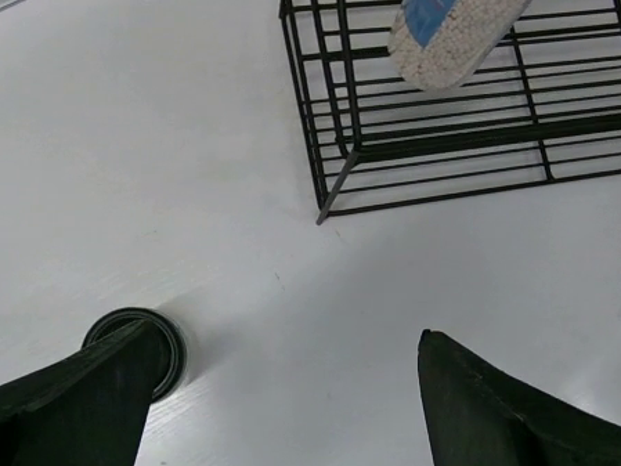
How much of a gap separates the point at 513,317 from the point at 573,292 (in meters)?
0.06

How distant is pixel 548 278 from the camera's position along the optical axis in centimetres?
48.4

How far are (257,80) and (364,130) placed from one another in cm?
10.4

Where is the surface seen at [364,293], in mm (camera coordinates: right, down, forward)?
(46, 52, 459)

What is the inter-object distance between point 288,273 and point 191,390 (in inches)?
4.85

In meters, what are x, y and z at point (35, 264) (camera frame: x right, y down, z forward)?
(-0.220, 0.026, 0.430)

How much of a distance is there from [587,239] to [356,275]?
0.22 metres

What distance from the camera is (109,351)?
114 millimetres

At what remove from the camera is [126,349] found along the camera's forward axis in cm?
12.1

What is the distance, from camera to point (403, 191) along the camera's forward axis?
484mm

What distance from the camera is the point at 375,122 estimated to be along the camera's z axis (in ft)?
1.62

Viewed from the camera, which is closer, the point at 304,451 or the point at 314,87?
the point at 304,451

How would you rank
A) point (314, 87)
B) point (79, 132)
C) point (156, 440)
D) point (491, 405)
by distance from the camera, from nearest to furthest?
point (491, 405) < point (156, 440) < point (79, 132) < point (314, 87)

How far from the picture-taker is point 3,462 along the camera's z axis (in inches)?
2.79

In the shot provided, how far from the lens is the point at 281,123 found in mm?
484

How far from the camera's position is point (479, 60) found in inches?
12.74

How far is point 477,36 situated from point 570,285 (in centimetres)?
28.3

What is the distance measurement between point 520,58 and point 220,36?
11.00 inches

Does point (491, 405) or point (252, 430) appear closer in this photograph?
point (491, 405)

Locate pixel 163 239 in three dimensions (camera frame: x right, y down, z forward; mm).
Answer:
(-121, 6, 448)

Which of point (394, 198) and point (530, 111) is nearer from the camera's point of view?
point (394, 198)

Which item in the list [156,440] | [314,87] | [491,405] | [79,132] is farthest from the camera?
[314,87]

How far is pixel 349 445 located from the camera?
43.0cm
